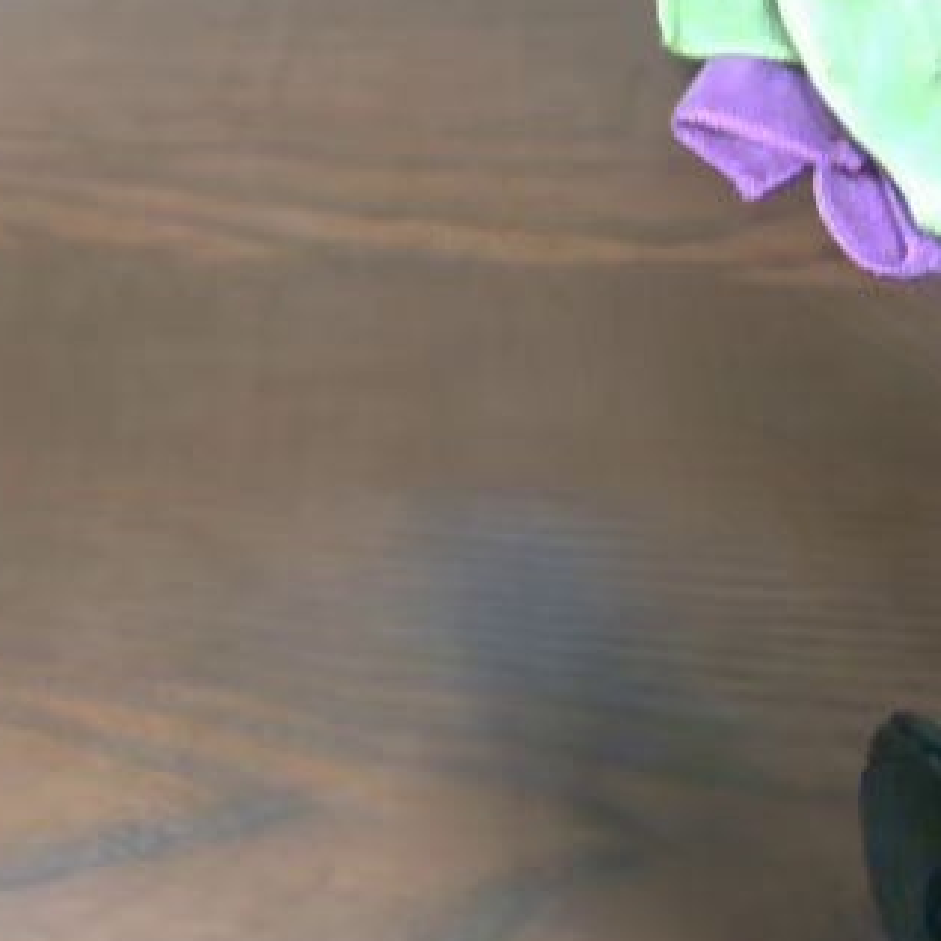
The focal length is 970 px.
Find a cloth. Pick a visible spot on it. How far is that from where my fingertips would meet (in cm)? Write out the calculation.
Where the fingertips would meet: at (372, 801), depth ≈ 9.5 cm
Cloth: at (755, 123), depth ≈ 32.6 cm
Forward = object depth − fingertip depth = 32.6 − 9.5 = 23.1 cm
Right of the fingertips ≈ 13.0 cm
Down from the fingertips ≈ -14.5 cm
Straight-line distance = √(forward² + right² + down²) = √(23.1² + 13.0² + (-14.5)²) = 30.2 cm
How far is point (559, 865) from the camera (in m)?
0.23
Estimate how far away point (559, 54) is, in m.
0.38
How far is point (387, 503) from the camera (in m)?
0.28
